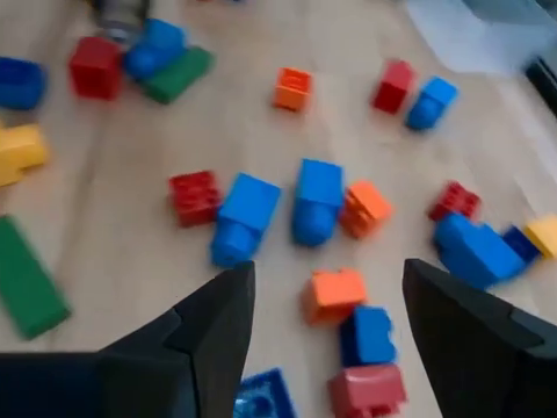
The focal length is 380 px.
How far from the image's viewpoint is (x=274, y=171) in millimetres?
306

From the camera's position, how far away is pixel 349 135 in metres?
0.349

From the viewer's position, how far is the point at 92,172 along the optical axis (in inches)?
10.72

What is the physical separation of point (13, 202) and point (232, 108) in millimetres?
181

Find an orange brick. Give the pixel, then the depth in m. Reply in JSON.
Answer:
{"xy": [337, 289], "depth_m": 0.221}

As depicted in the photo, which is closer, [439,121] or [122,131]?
[122,131]

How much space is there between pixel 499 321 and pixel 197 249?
0.685 ft

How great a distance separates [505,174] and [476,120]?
0.255 ft

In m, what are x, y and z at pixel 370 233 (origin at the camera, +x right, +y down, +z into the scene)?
(0.070, 0.019, 0.283)

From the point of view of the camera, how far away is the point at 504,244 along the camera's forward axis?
0.265 m

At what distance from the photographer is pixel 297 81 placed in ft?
1.131

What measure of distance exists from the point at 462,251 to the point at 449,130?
16.9cm

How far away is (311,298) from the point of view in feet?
0.747

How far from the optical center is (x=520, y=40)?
0.424 meters

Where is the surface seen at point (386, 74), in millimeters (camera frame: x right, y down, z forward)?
(106, -131, 364)

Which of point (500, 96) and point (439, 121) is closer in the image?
point (439, 121)

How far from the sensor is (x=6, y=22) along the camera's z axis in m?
0.349

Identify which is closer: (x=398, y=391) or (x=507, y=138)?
(x=398, y=391)
